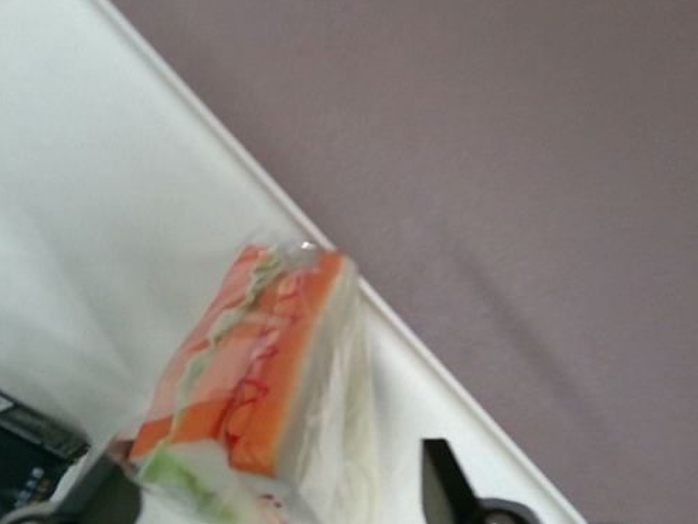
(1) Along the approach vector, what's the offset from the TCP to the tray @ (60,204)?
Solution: Looks like 9.4 centimeters.
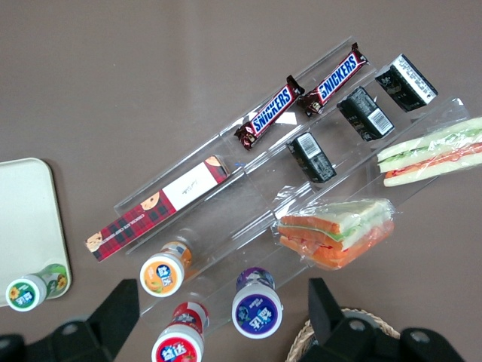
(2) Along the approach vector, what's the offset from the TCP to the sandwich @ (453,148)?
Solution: Looks like 17.5 centimeters.
